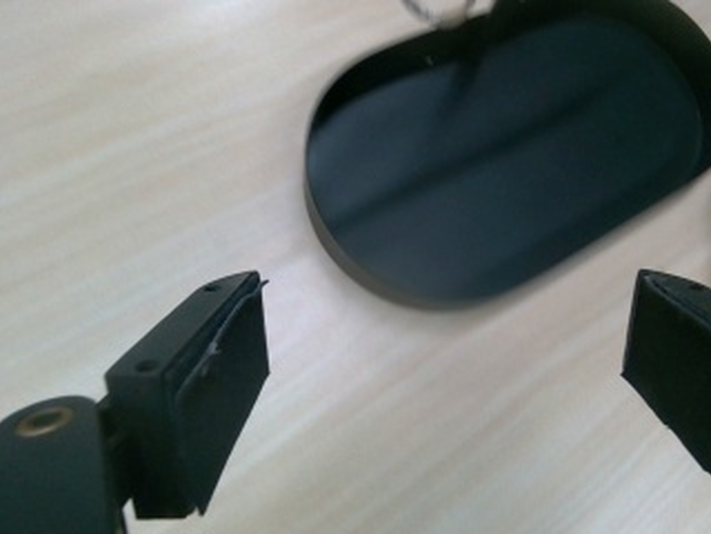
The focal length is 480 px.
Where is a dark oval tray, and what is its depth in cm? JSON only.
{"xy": [518, 127], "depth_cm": 30.5}
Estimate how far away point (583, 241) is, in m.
0.29
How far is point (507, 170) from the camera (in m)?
0.29
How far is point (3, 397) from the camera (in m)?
0.21
